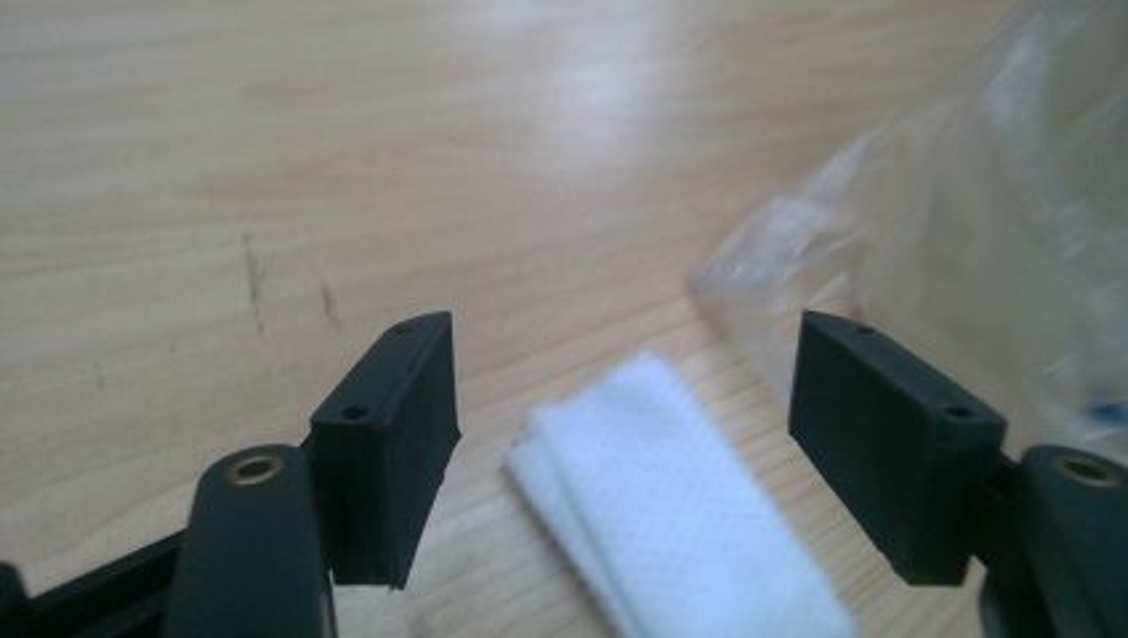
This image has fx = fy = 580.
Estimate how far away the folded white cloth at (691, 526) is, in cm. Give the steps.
Physical span ≈ 5.5 cm
Endpoints: (595, 595), (755, 481)
Span in the image = sqrt((755 - 595)^2 + (595 - 481)^2) = 196 px
Depth = focal length * physical span / span in the image = 580 * 5.5 / 196 = 16.3 cm
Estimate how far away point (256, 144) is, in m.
0.225
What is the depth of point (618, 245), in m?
0.222
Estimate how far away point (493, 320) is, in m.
0.194
